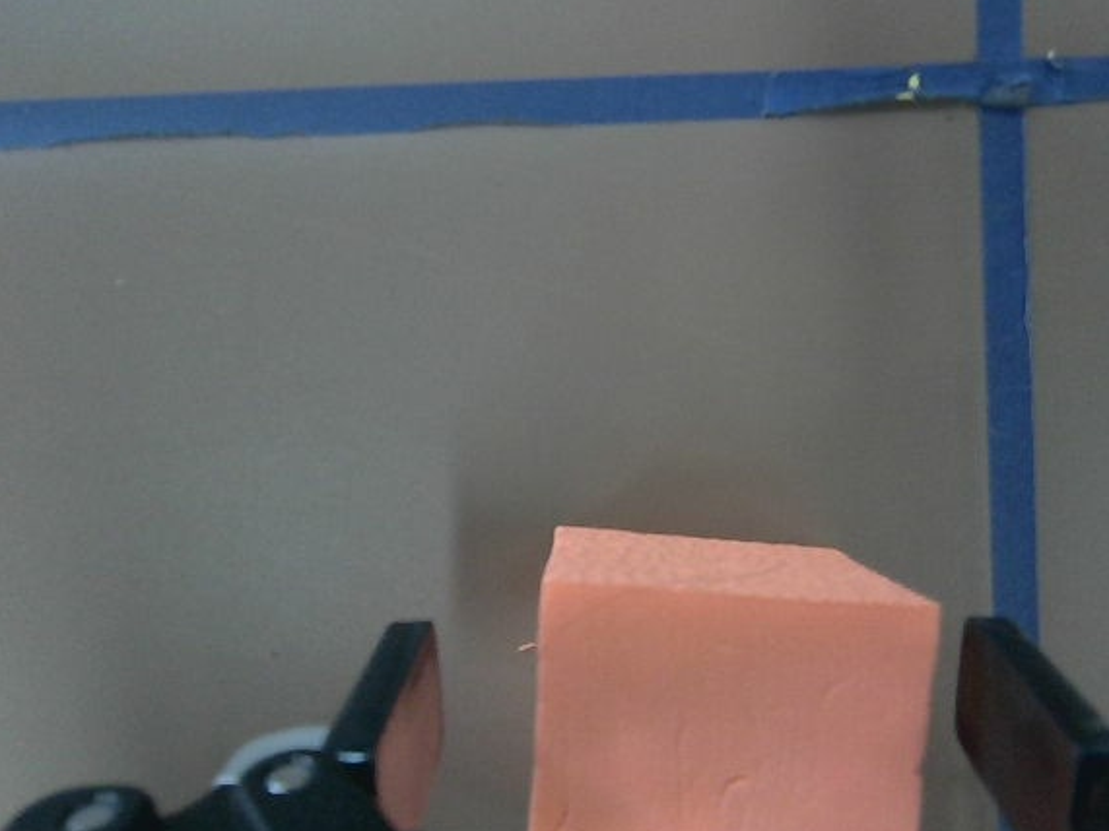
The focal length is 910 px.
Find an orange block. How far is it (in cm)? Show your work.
Pixel: (735, 688)
Edges: (538, 713), (925, 737)
Span in pixels = √((925 − 538)² + (737 − 713)²) = 388 px
Physical span ≈ 5.3 cm
Distance from the camera = focal length × physical span / span in pixels = 910 × 5.3 / 388 = 12.4 cm
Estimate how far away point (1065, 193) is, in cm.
18.9
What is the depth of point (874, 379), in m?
0.188
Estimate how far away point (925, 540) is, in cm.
18.8
